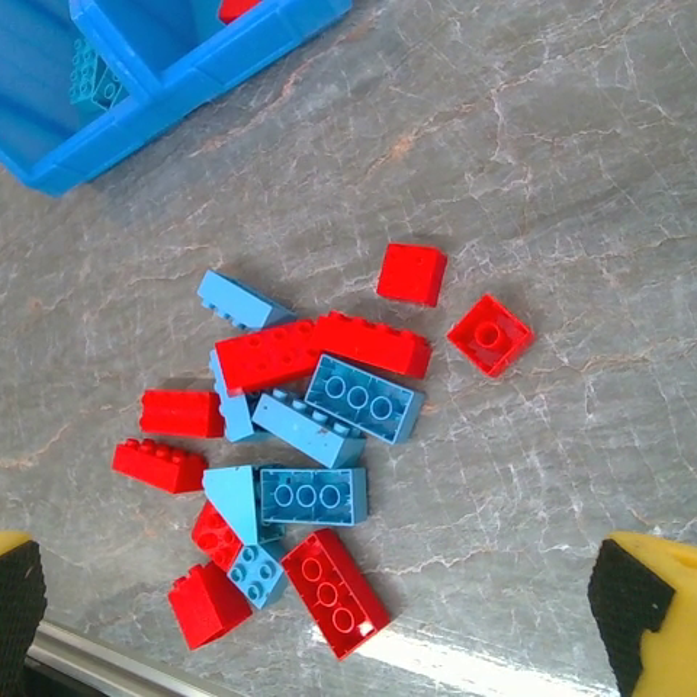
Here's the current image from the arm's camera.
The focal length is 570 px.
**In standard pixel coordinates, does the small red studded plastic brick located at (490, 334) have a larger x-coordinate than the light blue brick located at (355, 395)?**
Yes.

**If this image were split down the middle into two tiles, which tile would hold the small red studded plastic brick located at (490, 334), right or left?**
Right.

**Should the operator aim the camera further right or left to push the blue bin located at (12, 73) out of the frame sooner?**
Right.

